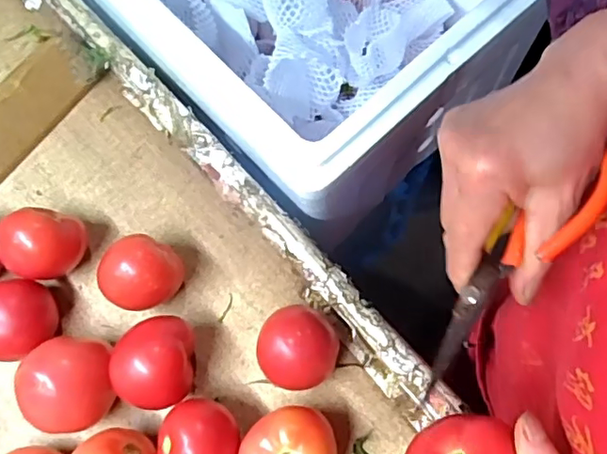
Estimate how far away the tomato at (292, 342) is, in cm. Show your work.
Endpoints: (298, 304), (298, 390)
Physical span: about 6.9 cm
Span in pixels = 390 - 304 = 86 px
Focal length: about 560 px
Depth = focal length * physical span / span in pixels = 560 * 6.9 / 86 = 44.9 cm
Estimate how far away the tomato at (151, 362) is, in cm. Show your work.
Endpoints: (154, 316), (154, 410)
Physical span: about 7.4 cm
Span in pixels = 410 - 316 = 94 px
Depth = focal length * physical span / span in pixels = 560 * 7.4 / 94 = 44.1 cm
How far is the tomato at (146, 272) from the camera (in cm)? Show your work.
Endpoints: (96, 272), (185, 272)
Physical span: about 7.4 cm
Span in pixels = 185 - 96 = 89 px
Depth = focal length * physical span / span in pixels = 560 * 7.4 / 89 = 46.6 cm
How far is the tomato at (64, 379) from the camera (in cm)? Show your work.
Endpoints: (15, 394), (115, 394)
Physical span: about 7.8 cm
Span in pixels = 115 - 15 = 100 px
Depth = focal length * physical span / span in pixels = 560 * 7.8 / 100 = 43.7 cm
